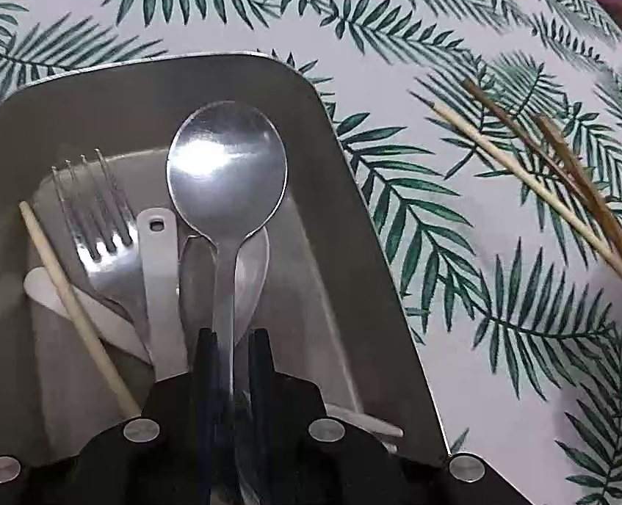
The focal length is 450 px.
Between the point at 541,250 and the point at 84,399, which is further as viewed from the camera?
the point at 541,250

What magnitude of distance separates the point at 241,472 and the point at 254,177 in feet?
0.31

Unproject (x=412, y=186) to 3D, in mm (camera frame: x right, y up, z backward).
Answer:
(51, 33, -222)

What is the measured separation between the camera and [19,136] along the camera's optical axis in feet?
0.45

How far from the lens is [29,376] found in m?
0.13

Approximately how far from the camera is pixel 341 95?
9.33 inches

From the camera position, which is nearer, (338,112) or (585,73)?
(338,112)

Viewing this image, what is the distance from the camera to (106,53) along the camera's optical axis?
21.4 centimetres

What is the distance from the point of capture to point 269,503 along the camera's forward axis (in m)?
0.07

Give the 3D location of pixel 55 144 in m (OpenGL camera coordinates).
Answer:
(-0.102, 0.044, -0.157)

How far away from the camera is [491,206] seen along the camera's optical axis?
0.754 ft

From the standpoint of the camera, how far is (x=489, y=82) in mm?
280

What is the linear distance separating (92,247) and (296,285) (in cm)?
8.3

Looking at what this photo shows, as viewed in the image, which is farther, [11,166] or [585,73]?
[585,73]

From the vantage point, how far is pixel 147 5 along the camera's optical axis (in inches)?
9.36

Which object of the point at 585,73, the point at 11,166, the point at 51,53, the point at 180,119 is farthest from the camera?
the point at 585,73

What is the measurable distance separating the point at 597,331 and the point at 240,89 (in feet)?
0.74

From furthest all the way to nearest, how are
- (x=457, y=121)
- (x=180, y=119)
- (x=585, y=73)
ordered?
1. (x=585, y=73)
2. (x=457, y=121)
3. (x=180, y=119)

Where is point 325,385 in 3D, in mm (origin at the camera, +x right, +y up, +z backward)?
(7, -51, -168)

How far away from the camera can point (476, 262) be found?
21.2cm

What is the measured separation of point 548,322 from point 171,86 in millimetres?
210

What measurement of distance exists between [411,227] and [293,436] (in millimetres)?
145

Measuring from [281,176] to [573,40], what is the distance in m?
0.39
